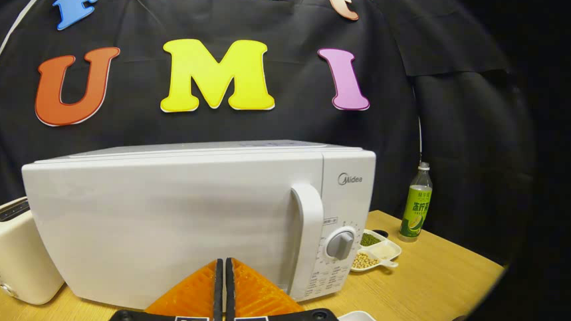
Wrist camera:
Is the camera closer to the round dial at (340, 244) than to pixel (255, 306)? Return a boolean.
false
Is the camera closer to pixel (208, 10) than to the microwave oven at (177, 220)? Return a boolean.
false
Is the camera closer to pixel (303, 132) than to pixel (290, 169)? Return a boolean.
false
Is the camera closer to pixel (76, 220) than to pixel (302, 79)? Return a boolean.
true
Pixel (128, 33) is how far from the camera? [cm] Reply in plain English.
Pixel (128, 33) appears at a camera distance of 42.5 cm.
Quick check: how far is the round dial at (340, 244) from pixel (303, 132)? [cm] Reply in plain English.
Taking depth into account, the round dial at (340, 244) and pixel (303, 132) are 49.4 cm apart.
